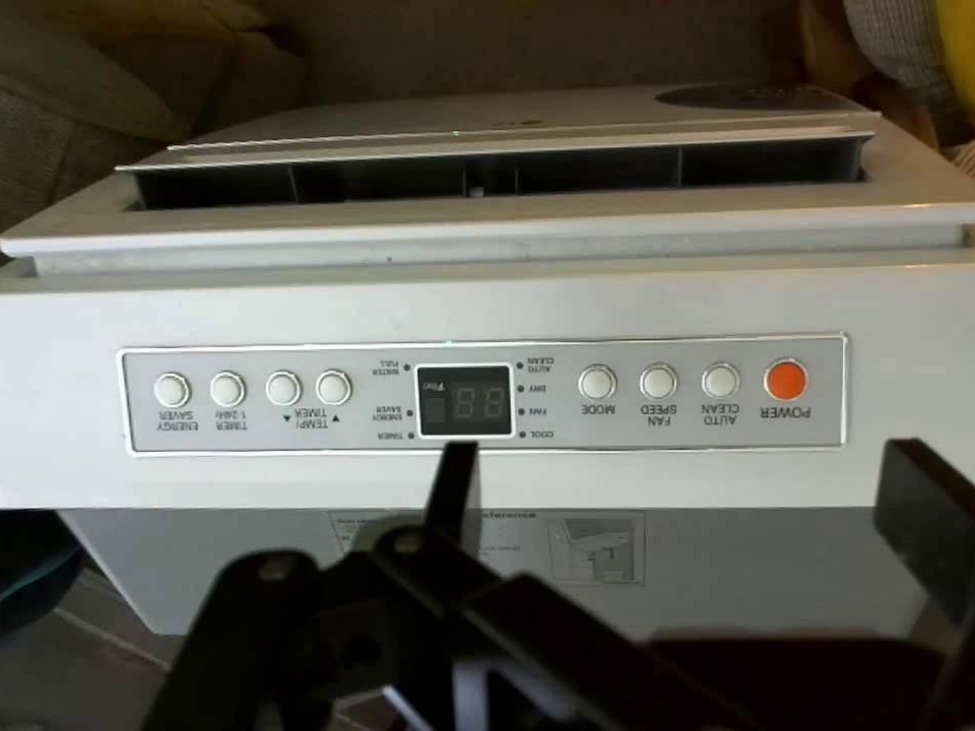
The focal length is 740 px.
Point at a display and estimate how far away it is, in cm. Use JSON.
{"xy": [464, 392], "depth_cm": 32.2}
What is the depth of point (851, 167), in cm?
34.8
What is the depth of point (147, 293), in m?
0.328
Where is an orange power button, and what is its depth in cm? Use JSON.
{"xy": [785, 377], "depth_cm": 31.0}
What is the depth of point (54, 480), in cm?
34.8
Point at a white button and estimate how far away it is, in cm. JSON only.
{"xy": [171, 389], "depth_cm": 33.4}
